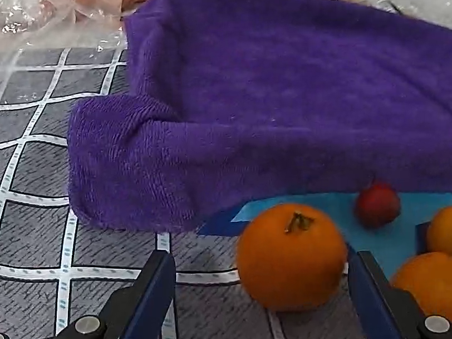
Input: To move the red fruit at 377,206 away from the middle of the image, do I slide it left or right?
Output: right
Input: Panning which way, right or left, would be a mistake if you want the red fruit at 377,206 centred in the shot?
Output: left
